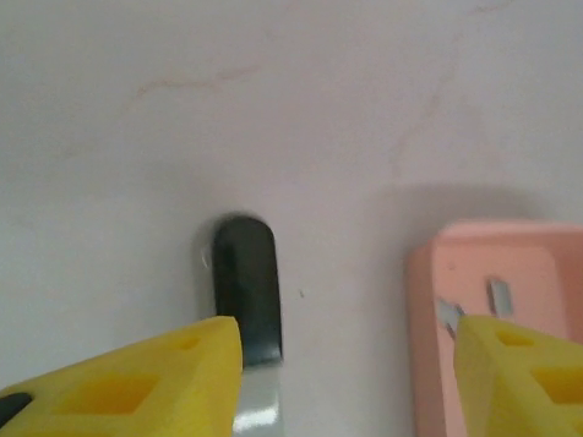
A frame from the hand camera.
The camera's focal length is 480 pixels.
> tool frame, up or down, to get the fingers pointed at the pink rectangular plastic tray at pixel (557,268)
Move the gripper down.
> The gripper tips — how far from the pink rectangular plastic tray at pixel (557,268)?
0.274 meters away.
